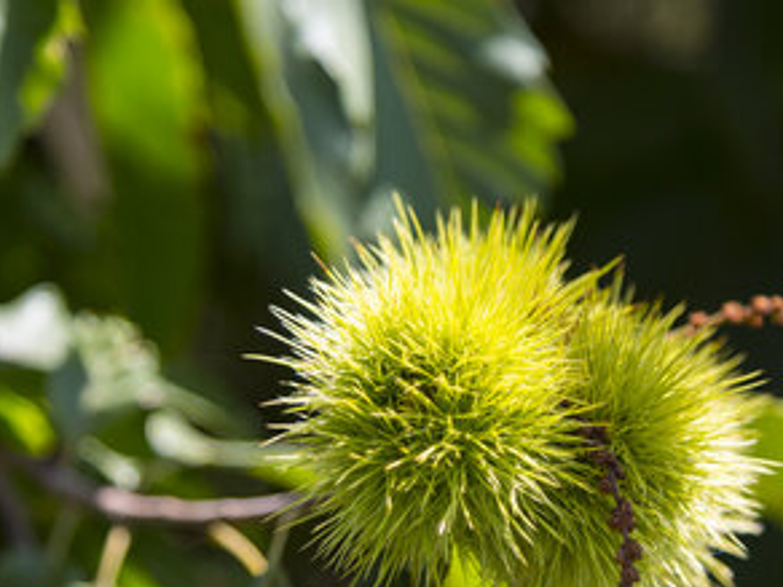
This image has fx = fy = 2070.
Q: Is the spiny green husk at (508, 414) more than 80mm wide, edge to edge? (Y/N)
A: N
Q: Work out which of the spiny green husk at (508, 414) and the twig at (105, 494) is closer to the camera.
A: In the depth comparison of the spiny green husk at (508, 414) and the twig at (105, 494), the closer one is the spiny green husk.
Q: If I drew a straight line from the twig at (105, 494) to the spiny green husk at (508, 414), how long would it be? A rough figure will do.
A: The distance separating the twig at (105, 494) and the spiny green husk at (508, 414) is roughly 142mm.
